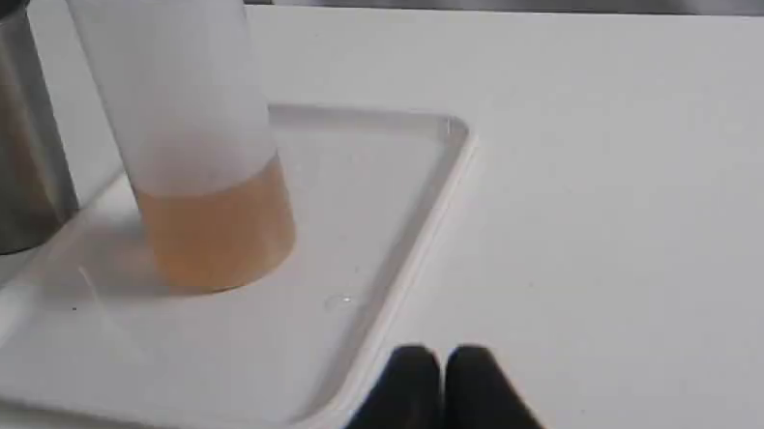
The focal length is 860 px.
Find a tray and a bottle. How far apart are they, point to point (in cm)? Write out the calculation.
Tray: at (232, 366), depth ≈ 37.3 cm
Bottle: at (155, 2), depth ≈ 33.7 cm
Gap in the image plane ≈ 14.9 cm
Depth gap = 37.3 − 33.7 = 3.6 cm
Distance = √(gap in the image plane² + depth gap²) = √(14.9² + 3.6²) = 15.3 cm
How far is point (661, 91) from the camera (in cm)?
56.1
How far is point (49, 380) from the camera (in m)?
0.372
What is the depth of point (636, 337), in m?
0.375
